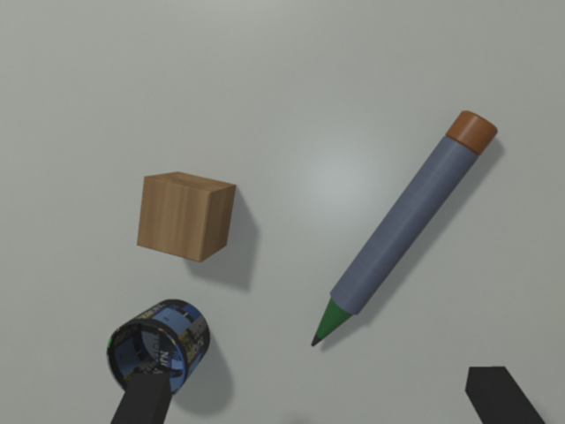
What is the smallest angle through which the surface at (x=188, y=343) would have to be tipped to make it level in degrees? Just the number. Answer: 88
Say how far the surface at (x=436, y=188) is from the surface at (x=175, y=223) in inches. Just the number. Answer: 4.6
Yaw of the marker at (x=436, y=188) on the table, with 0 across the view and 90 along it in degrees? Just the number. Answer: 58
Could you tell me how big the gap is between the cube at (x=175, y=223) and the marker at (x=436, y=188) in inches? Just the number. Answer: 2.4
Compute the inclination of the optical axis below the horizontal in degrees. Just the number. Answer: 73
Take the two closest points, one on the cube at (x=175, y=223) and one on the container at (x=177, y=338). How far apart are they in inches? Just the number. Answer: 1.5
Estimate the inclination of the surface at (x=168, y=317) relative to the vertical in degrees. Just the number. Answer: 2
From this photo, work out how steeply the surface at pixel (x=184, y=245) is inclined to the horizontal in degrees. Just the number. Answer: 0
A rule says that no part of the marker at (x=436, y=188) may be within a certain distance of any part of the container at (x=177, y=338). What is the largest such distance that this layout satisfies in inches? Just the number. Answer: 2.4
